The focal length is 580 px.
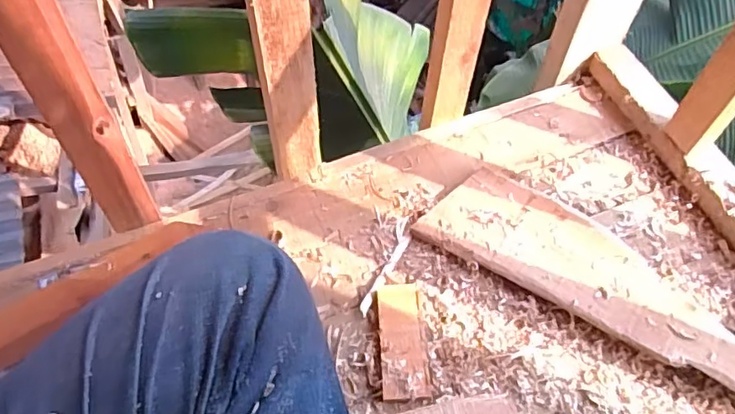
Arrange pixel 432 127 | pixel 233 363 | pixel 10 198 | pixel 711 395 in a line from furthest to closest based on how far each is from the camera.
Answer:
1. pixel 10 198
2. pixel 432 127
3. pixel 711 395
4. pixel 233 363

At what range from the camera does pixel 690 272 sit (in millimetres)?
644

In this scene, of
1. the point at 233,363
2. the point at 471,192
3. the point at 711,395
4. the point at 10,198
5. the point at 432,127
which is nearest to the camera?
the point at 233,363

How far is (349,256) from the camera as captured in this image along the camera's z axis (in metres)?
0.66

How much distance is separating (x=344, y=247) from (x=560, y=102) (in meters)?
0.37

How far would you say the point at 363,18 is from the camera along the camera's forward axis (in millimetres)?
1202

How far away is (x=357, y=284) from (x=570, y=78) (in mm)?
439

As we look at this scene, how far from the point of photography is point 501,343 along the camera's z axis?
0.60 metres

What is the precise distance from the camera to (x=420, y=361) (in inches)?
22.89

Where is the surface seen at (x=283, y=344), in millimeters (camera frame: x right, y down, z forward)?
(-56, 91, 382)

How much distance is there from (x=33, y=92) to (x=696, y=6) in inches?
64.68

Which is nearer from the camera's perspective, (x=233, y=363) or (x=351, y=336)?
(x=233, y=363)

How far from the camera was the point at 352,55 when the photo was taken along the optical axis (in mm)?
1033

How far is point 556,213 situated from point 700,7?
124.2 cm

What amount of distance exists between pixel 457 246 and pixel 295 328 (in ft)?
0.97

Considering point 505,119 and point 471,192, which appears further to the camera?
point 505,119

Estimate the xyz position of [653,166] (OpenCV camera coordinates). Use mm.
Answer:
(356, -50, 722)

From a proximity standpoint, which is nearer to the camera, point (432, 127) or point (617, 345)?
point (617, 345)

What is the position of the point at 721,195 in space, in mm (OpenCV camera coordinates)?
(403, -13, 658)

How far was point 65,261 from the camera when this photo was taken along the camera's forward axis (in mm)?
647

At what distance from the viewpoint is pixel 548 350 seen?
0.60m

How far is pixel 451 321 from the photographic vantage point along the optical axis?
2.020 feet

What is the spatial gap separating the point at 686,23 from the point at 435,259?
4.369 ft
